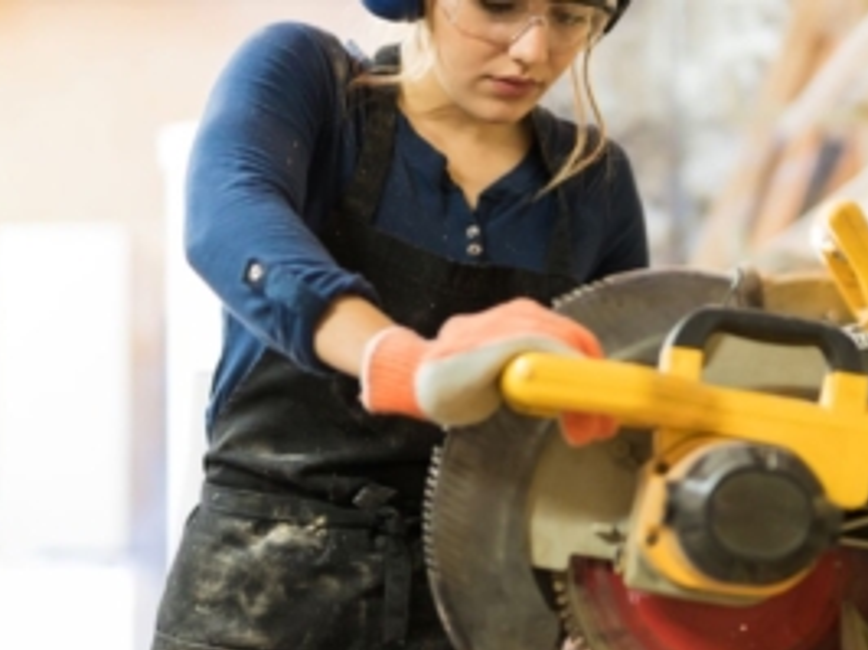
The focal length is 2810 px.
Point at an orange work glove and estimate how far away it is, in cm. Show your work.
Position in the image: (471, 367)
Edge pixels: (360, 373), (598, 357)
Apparent size = √((598 − 360)² + (373 − 357)²) = 239 px
True size ≈ 18.4 cm
Distance from the camera = focal length × true size / apparent size = 2810 × 18.4 / 239 = 216.3 cm
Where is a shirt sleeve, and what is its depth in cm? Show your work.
Position in the image: (269, 191)
Edge pixels: (269, 27), (272, 347)
Apparent size = √((272 − 269)² + (347 − 27)²) = 320 px
True size ≈ 28.1 cm
Distance from the camera = focal length × true size / apparent size = 2810 × 28.1 / 320 = 246.8 cm
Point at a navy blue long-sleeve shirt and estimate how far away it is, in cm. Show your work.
Position in the image: (308, 174)
Edge pixels: (187, 191), (641, 220)
Apparent size = √((641 − 187)² + (220 − 191)²) = 455 px
True size ≈ 42.6 cm
Distance from the camera = focal length × true size / apparent size = 2810 × 42.6 / 455 = 263.1 cm
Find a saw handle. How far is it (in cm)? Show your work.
Position in the image: (768, 334)
Edge pixels: (683, 321), (856, 347)
Apparent size = √((856 − 683)² + (347 − 321)²) = 175 px
True size ≈ 14.0 cm
Distance from the camera = focal length × true size / apparent size = 2810 × 14.0 / 175 = 224.8 cm
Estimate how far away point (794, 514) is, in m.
2.173
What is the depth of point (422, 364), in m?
2.177
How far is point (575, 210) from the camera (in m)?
2.962
